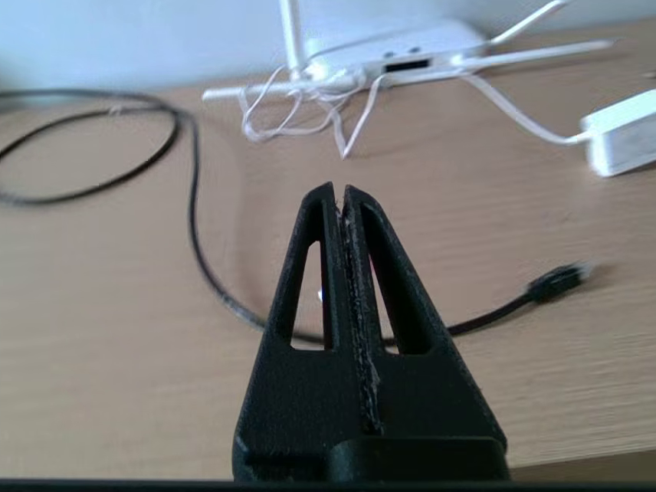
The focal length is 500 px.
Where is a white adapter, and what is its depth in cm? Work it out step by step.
Position in the image: (634, 132)
Opposite edges: (623, 100), (647, 163)
Size in pixels = √((647 - 623)² + (163 - 100)²) = 67 px
Physical size ≈ 5.3 cm
Distance = focal length · physical size / size in pixels = 500 · 5.3 / 67 = 39.6 cm
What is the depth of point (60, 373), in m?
0.310
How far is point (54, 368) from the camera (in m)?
0.315
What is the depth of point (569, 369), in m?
0.267
